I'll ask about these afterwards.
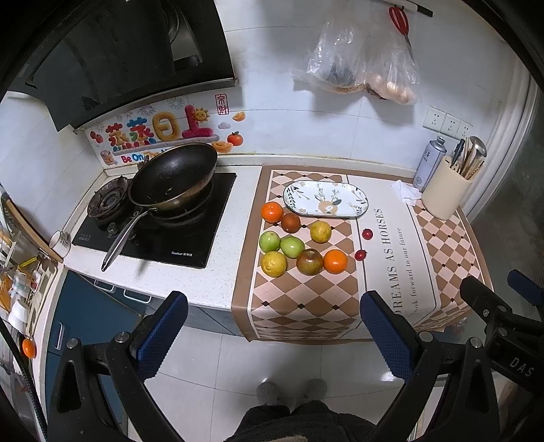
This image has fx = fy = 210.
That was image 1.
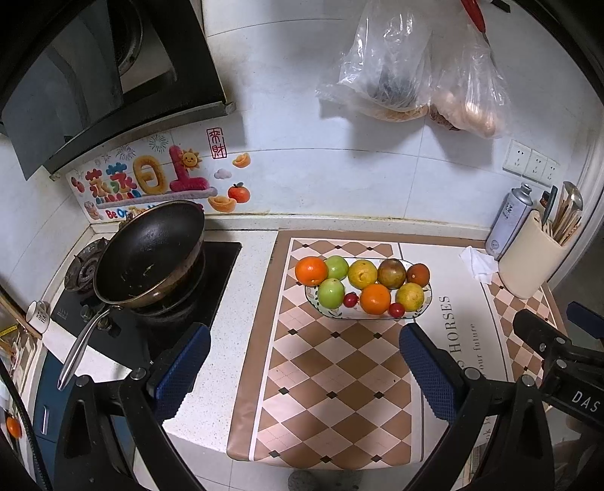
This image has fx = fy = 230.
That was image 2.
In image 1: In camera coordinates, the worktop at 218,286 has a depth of 496 mm.
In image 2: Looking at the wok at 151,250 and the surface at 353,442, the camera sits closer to the surface at 353,442.
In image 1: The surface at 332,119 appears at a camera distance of 618 mm.
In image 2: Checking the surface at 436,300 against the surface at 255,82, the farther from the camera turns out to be the surface at 436,300.
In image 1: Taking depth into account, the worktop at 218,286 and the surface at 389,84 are 709 mm apart.
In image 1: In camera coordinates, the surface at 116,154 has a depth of 761 mm.
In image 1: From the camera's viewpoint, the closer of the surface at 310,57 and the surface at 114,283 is the surface at 310,57.
